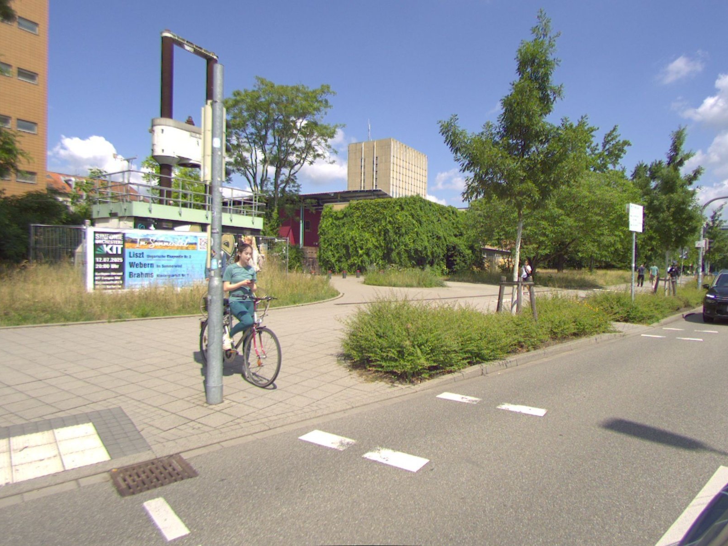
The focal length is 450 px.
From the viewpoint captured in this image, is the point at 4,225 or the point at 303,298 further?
the point at 4,225

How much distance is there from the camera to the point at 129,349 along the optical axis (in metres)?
6.97

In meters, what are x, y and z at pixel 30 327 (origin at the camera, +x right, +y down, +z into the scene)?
(-5.99, 0.93, 8.22)

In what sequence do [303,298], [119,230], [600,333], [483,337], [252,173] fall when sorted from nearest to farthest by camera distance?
[483,337] → [600,333] → [119,230] → [303,298] → [252,173]

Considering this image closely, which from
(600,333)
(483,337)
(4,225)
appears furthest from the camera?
(4,225)

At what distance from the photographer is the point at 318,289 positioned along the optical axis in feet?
51.3

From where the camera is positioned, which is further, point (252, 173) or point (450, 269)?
point (252, 173)

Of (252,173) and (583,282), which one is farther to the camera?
(252,173)

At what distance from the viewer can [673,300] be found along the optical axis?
50.4 feet

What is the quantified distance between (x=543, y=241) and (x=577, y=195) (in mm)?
4176

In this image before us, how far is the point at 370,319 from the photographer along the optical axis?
6.86 metres

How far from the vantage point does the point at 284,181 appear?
45442mm

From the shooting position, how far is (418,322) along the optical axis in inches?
257

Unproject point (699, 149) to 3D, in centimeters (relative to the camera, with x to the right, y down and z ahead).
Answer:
(1268, -448, 1683)

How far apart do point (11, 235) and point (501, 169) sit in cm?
1853

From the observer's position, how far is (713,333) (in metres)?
10.7

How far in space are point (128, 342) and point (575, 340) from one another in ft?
26.3

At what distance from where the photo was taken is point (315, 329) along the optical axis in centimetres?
929

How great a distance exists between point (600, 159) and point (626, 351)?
1436 inches

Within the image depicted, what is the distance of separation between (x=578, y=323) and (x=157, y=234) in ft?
36.0

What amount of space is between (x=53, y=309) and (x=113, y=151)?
5.64 meters

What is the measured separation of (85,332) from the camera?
26.2ft

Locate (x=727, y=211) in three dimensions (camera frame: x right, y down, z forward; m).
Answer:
(27.07, -4.41, 33.18)
